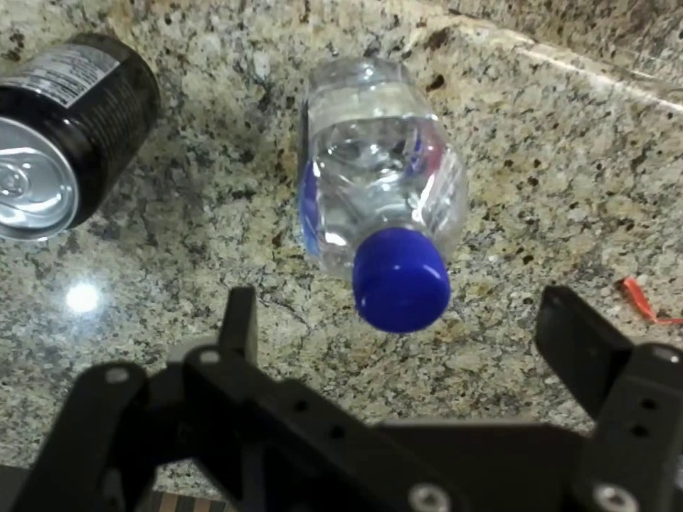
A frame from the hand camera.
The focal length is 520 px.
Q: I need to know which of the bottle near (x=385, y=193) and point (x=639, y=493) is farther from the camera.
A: Looks like the bottle near (x=385, y=193).
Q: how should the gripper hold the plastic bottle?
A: grip it gently around the body so the thin plastic doesn't get crushed.
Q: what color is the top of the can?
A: shiny silver
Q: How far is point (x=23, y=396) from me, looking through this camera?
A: That's 439 mm.
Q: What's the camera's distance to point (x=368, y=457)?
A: Point (x=368, y=457) sits about 78 mm away.
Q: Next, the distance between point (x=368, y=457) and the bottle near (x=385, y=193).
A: 119 mm or so.
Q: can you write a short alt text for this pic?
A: a robot gripper reaches toward a clear plastic bottle lying on a speckled stone counter, with a dark can nearby.
